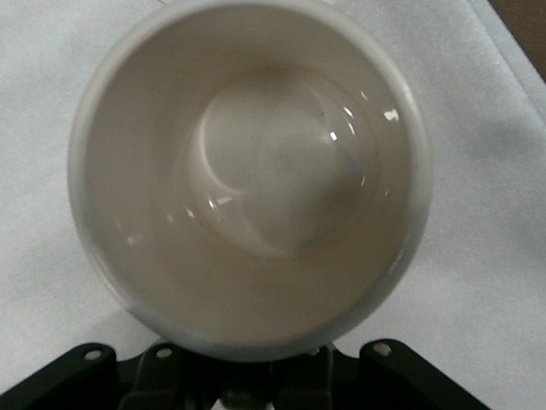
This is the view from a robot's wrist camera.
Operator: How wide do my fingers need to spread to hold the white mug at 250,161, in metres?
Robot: Roughly 0.090 metres
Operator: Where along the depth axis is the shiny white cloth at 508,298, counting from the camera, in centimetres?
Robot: Roughly 17.5 centimetres
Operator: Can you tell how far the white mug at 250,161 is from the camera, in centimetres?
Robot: Roughly 16.9 centimetres
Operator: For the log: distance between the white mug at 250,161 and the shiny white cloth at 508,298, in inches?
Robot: Roughly 4.8 inches
